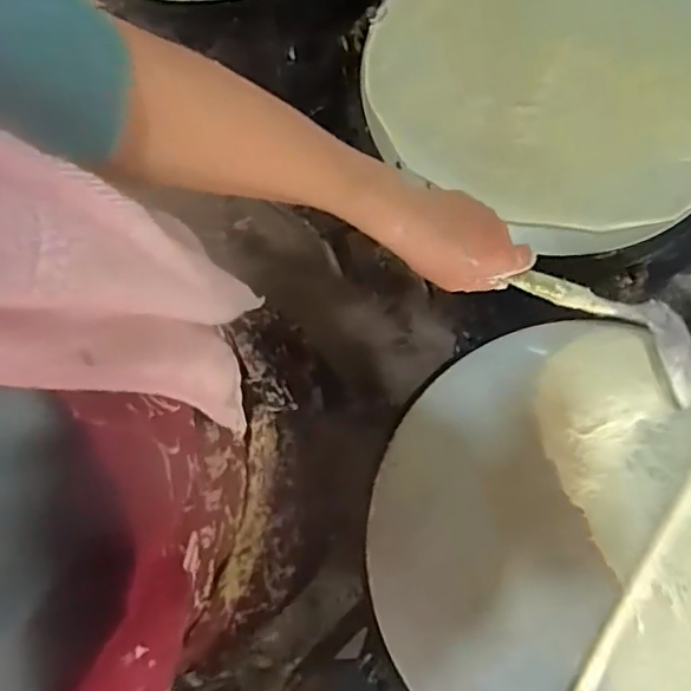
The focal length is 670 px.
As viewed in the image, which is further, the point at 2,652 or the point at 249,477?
the point at 249,477

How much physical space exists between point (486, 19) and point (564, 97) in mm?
120

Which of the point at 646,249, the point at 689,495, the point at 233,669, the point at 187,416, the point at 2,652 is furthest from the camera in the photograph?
the point at 233,669

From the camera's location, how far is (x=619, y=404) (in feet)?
1.844

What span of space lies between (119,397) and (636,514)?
0.444 m

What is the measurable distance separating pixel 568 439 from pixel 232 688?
103.1cm

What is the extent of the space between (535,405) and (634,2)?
0.436 m

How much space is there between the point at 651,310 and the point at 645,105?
24.3cm

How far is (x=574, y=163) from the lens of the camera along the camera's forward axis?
640 mm

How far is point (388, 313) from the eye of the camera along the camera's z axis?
1.462 m

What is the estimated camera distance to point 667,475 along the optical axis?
55.6 cm

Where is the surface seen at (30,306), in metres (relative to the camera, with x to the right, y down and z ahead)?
(-0.110, -0.014, 0.258)

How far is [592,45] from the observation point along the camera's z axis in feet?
2.156

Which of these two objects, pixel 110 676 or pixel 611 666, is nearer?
pixel 110 676

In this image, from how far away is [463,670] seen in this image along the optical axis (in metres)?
0.576

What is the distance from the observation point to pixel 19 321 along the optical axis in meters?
0.256

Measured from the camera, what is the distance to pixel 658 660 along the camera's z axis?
0.532m

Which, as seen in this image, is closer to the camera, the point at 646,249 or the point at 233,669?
the point at 646,249

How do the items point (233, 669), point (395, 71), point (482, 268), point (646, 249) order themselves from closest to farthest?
point (482, 268) < point (646, 249) < point (395, 71) < point (233, 669)

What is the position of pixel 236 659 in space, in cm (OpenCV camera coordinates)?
(-20.2, 61.5, 137.5)

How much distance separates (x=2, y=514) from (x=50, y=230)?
104mm

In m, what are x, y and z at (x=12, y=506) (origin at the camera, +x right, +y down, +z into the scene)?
(-0.115, 0.056, 0.257)

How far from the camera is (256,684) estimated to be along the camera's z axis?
1326 mm
